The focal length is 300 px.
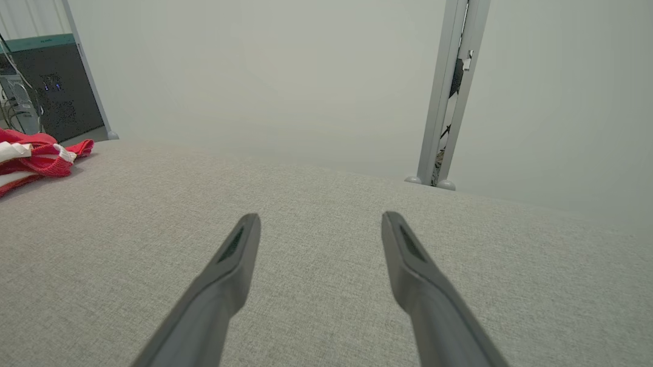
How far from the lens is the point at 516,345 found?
7.57 inches

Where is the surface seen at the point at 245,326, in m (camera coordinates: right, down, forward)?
(-0.052, 0.092, 0.196)

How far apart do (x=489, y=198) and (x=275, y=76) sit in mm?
482

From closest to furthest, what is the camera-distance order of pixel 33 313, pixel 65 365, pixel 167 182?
pixel 65 365
pixel 33 313
pixel 167 182

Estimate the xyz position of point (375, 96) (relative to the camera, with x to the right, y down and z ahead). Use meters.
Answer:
(0.096, -0.171, 0.590)

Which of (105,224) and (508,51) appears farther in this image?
(508,51)

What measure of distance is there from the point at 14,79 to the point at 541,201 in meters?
1.842

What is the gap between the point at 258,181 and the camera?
363 mm

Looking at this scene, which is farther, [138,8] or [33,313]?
[138,8]

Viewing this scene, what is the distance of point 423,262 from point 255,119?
2.230 feet

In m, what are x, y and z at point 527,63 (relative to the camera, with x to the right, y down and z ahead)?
(0.323, -0.192, 0.480)

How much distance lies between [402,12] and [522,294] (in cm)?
46.6

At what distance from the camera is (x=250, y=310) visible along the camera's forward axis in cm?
20.6

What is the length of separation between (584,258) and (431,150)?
369 millimetres

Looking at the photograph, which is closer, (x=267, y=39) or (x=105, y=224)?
(x=105, y=224)

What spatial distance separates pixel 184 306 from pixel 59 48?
1730 mm

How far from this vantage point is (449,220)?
0.307m

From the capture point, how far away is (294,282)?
0.744 feet

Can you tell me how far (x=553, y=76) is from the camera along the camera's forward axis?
18.76 inches

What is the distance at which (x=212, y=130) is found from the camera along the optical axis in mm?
777

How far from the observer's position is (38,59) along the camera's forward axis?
1152 millimetres

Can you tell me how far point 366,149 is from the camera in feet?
2.143

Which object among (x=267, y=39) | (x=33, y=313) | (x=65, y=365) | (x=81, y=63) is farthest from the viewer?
(x=81, y=63)
